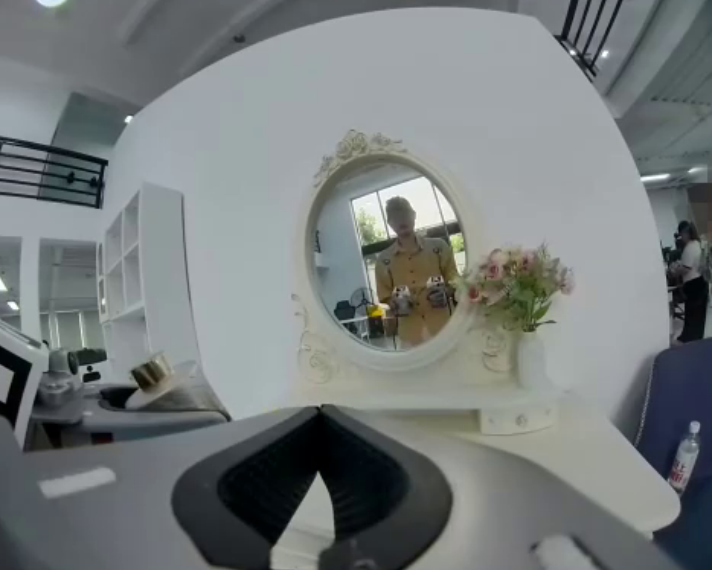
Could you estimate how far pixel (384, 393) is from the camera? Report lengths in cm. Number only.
59.3
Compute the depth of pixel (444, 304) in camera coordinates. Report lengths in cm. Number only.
59.3
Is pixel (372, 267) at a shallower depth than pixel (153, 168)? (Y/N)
Y
